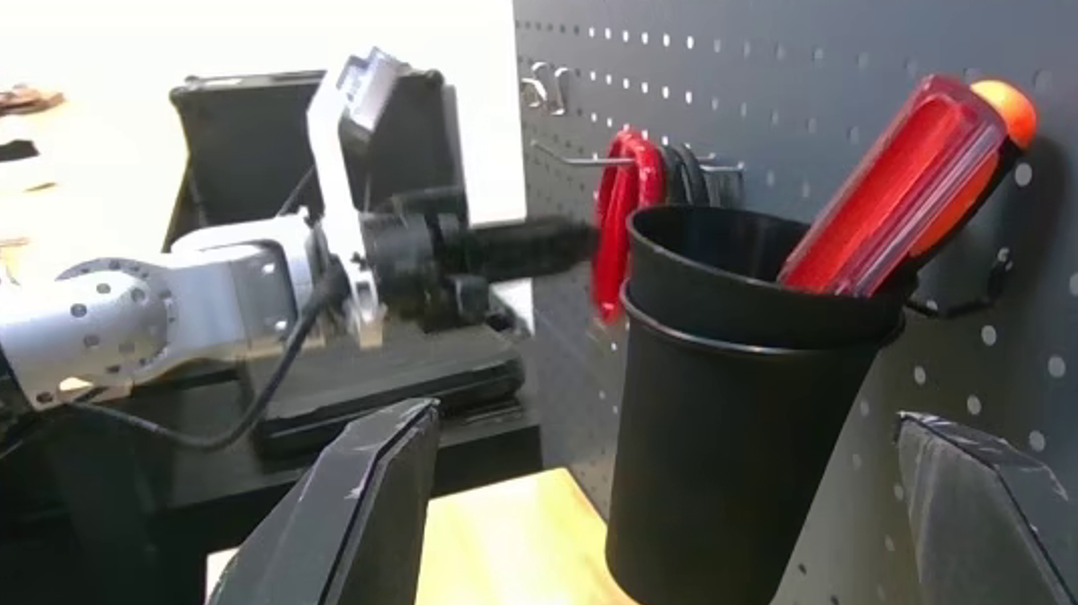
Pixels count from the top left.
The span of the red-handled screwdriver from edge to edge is 3cm.
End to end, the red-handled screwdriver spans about 7cm.
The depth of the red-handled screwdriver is 18cm.
